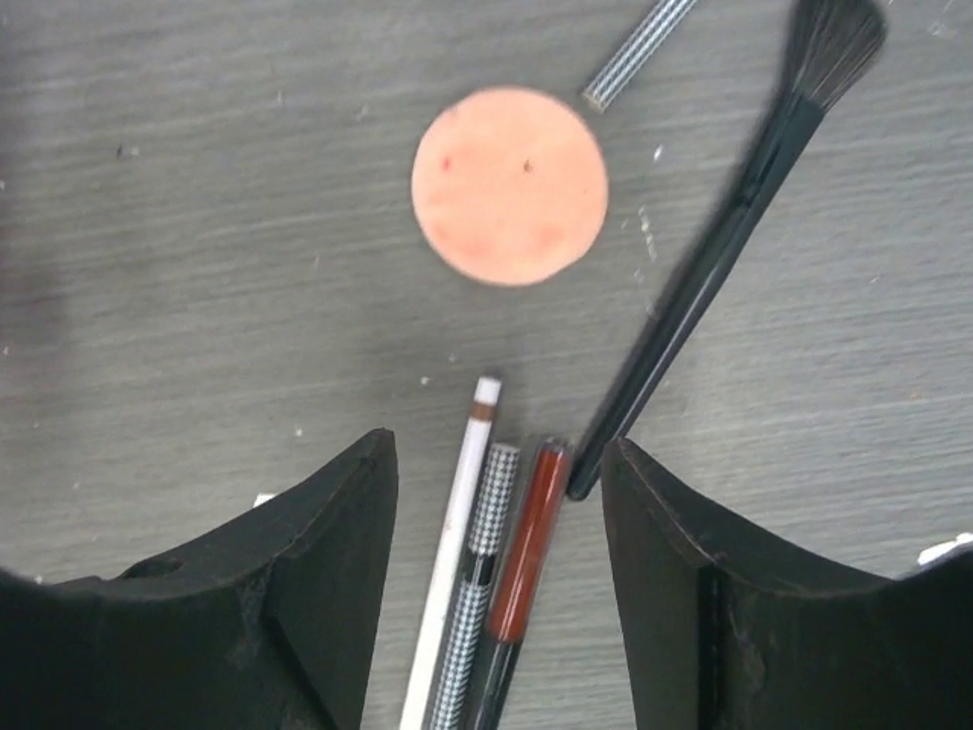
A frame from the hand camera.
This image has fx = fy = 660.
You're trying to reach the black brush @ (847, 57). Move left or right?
Right
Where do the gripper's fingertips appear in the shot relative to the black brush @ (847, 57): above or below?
Below
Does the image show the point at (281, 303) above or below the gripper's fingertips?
Above
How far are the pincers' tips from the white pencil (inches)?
~2.4 inches
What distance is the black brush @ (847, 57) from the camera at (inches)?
~7.7 inches
